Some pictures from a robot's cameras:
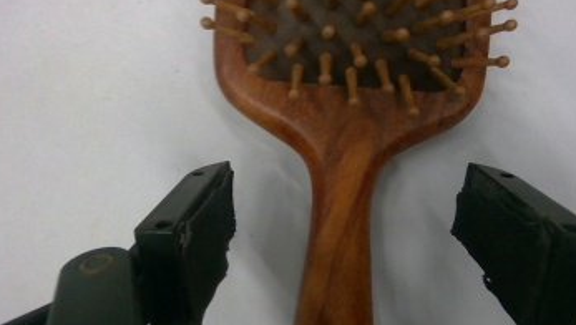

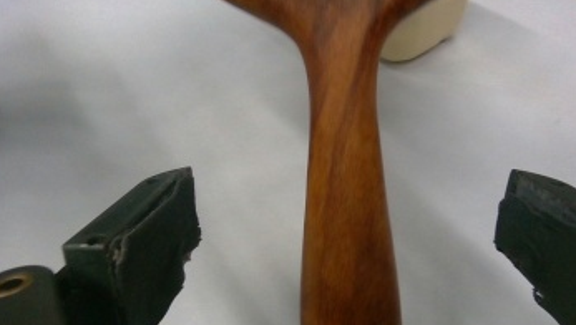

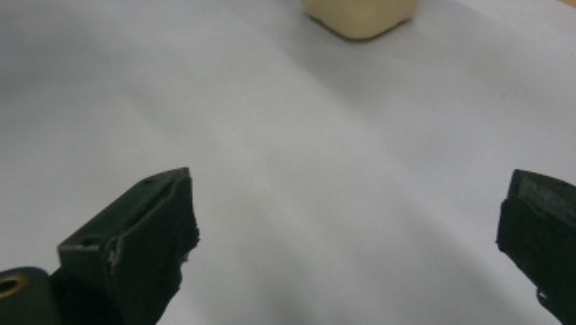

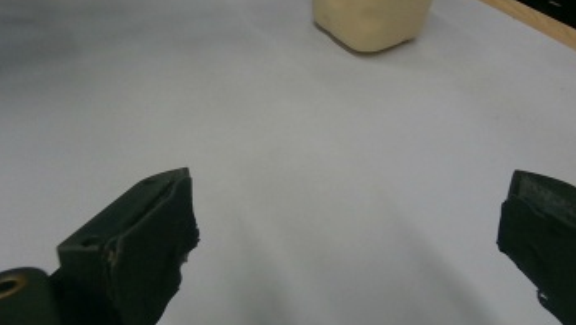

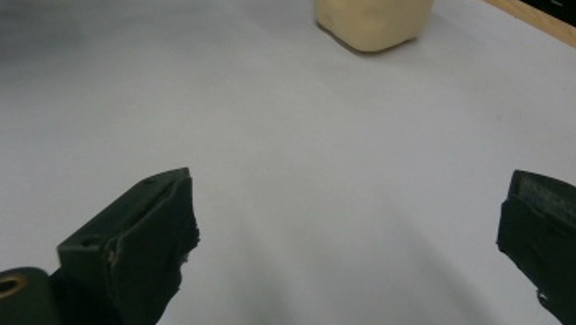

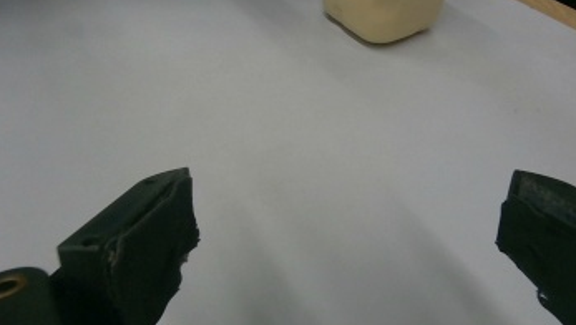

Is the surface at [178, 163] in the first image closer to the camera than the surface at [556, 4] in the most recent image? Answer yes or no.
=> yes
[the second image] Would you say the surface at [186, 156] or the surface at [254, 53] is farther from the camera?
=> the surface at [254, 53]
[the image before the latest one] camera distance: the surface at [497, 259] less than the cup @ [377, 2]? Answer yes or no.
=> yes
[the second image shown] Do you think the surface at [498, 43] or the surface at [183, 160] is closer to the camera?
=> the surface at [183, 160]
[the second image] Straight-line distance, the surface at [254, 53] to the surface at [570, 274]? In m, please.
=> 0.273m
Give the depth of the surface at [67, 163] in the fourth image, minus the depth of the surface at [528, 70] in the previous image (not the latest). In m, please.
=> -0.088m
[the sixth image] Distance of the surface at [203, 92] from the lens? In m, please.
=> 0.251m
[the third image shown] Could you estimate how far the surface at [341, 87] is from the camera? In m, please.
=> 0.261m
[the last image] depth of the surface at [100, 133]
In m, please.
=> 0.223m
